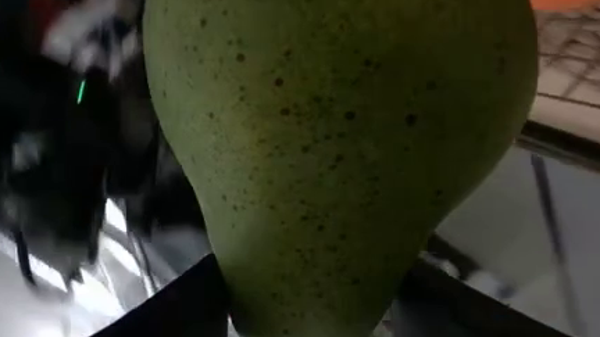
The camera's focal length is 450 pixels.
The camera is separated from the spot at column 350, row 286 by 8.8 cm.
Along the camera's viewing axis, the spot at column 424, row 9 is 6.7 cm out.
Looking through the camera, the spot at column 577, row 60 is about 36.7 cm away.
